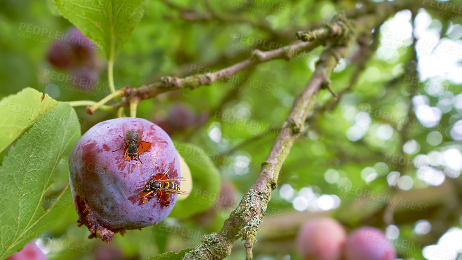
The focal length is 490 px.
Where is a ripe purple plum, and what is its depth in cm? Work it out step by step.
Position in the image: (121, 177)
Edges: (100, 238), (142, 118)
Size in the image = √((142 − 100)² + (238 − 118)²) = 127 px
Real size ≈ 4.4 cm
Distance from the camera = focal length × real size ÷ size in the image = 490 × 4.4 ÷ 127 = 17.0 cm
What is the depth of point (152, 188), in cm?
17.2
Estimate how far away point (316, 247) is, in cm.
40.3
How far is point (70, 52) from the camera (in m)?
0.51
